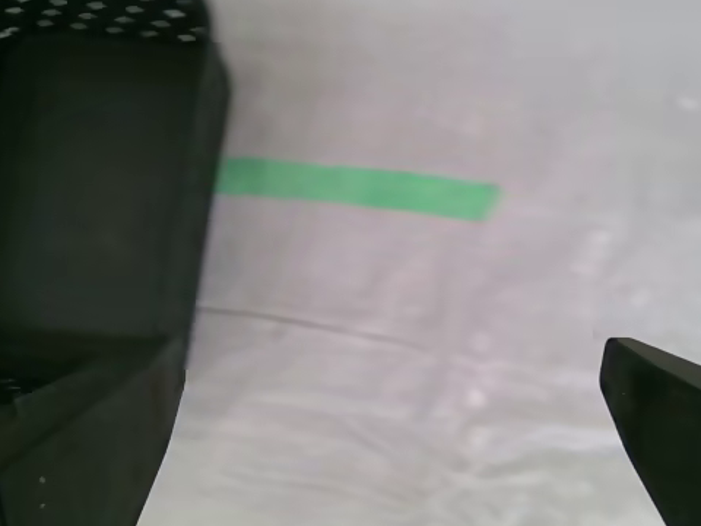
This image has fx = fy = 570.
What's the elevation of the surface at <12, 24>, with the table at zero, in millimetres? Its height is 16 millimeters.
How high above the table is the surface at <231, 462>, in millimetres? It's 0 millimeters up.
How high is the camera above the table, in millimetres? The camera is at 275 millimeters.
